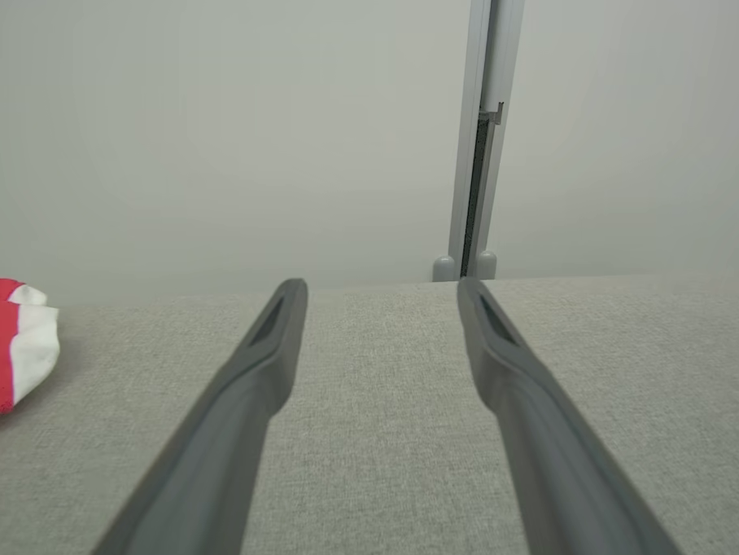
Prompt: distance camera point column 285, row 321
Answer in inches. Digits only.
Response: 3.5

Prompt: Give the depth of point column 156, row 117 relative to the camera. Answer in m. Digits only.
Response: 0.590

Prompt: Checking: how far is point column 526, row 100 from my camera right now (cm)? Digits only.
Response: 62.7

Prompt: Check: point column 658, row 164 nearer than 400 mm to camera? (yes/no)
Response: no

